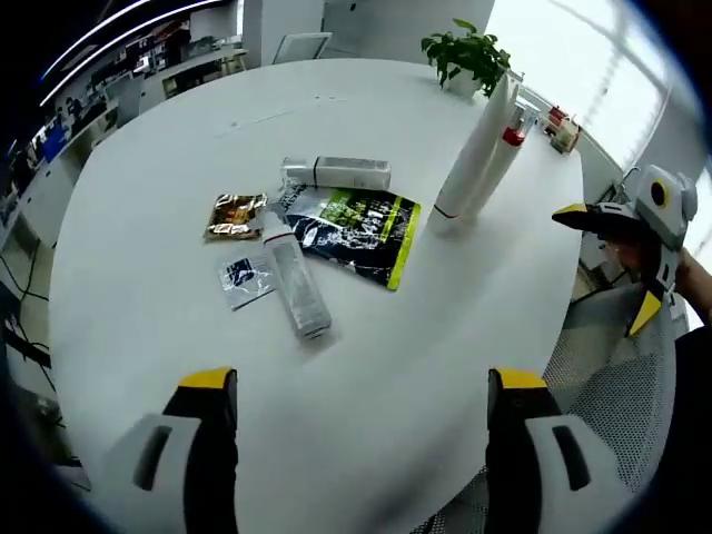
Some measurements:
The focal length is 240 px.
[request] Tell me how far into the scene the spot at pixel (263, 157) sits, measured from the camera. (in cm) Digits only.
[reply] 28.5
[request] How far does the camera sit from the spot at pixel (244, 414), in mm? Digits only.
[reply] 137
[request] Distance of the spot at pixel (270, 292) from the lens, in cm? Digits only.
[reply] 19.1
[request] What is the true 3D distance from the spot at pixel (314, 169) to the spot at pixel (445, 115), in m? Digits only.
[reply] 0.460
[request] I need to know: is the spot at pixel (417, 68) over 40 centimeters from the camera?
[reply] yes
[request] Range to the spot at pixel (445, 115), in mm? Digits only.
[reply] 481
